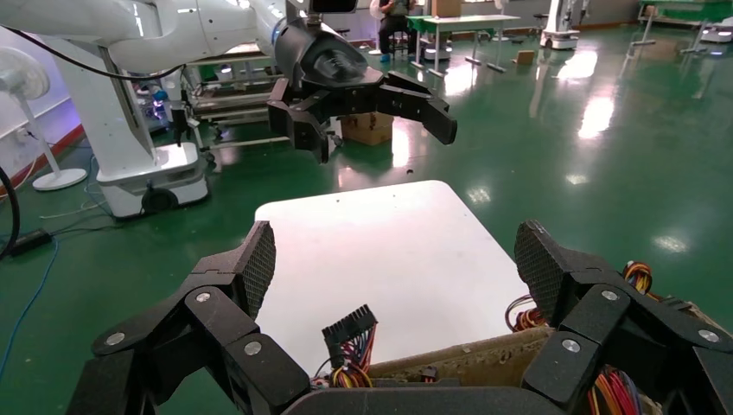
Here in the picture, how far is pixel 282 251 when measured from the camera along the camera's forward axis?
91.2 cm

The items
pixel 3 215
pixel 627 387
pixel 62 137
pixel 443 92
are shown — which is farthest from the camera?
pixel 443 92

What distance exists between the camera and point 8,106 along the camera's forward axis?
2.813 meters

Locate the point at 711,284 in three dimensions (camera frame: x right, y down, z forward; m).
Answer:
(1.599, 0.339, 1.744)

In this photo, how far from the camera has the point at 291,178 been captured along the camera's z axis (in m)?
2.700

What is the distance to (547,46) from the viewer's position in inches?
249.14

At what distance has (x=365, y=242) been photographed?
928mm

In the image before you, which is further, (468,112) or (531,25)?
(531,25)

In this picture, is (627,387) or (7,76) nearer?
(627,387)

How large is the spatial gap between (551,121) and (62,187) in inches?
159.05

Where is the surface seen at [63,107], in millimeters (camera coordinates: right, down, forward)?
(-2859, -971, 3486)

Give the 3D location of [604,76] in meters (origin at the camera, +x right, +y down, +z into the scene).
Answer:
(2.969, -1.706, 4.719)

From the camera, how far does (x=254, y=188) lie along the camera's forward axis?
8.497 feet

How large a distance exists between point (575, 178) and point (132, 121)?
2.801 m

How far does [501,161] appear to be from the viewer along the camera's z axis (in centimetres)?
285.5

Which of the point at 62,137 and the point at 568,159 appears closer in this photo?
the point at 568,159

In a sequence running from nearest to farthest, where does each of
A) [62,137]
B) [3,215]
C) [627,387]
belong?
1. [627,387]
2. [3,215]
3. [62,137]

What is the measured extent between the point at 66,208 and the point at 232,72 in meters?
1.804

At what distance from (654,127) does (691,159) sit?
0.638 metres

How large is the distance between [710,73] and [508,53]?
2.540 m

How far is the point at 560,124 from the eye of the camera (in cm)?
343.3

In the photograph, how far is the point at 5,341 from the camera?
1.547 metres

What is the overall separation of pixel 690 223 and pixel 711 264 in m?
0.369
